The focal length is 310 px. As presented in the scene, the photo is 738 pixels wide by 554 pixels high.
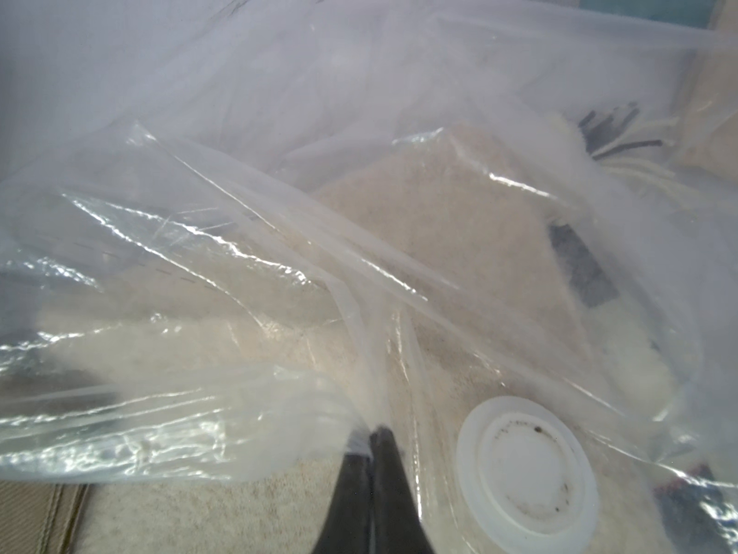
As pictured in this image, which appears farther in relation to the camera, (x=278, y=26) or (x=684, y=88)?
(x=278, y=26)

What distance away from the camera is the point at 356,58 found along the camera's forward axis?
0.253 m

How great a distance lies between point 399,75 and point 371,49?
0.035 meters

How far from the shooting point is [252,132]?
0.257 m

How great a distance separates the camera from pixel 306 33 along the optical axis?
0.264 meters

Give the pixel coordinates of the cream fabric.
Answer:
(449,231)

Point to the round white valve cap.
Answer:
(526,472)

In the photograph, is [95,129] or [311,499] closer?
[311,499]

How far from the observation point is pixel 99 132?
28.1cm

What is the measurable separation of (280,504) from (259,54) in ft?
1.050

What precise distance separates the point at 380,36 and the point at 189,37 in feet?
0.584

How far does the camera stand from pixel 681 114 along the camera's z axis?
0.684 ft

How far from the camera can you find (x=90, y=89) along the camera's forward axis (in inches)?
11.45

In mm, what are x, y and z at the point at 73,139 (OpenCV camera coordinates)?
(-274, -118, 285)

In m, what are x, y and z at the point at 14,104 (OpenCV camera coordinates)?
(-0.348, -0.158, 0.302)

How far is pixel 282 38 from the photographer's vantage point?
26.7cm

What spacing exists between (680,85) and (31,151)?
53.9 cm

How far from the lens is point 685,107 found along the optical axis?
0.209 meters
